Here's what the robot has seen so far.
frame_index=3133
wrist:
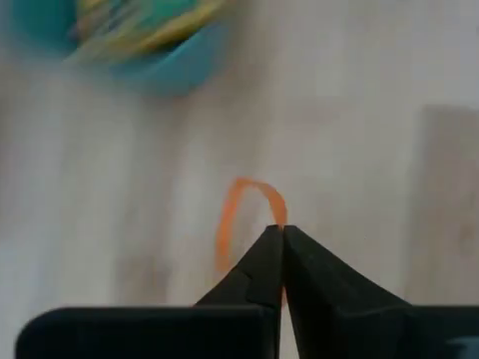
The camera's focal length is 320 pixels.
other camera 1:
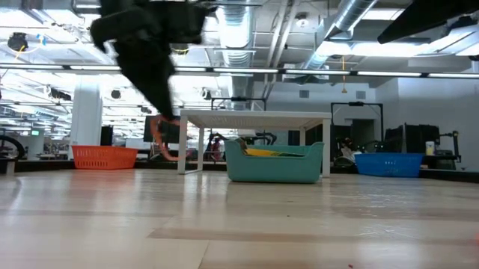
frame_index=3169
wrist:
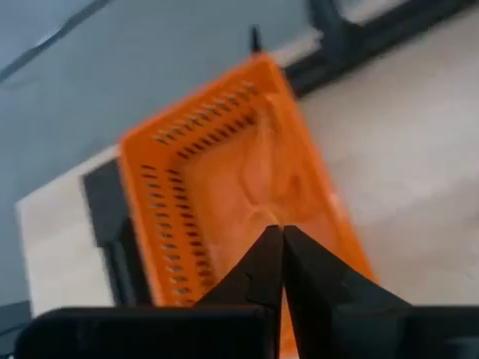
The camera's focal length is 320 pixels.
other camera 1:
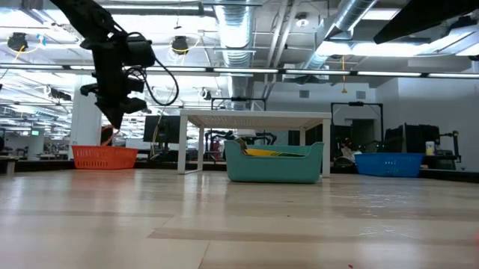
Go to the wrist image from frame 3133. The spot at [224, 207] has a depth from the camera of 0.193 m.
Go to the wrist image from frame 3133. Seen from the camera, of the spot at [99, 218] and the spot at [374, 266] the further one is the spot at [99, 218].
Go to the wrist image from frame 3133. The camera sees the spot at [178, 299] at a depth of 0.193 m.
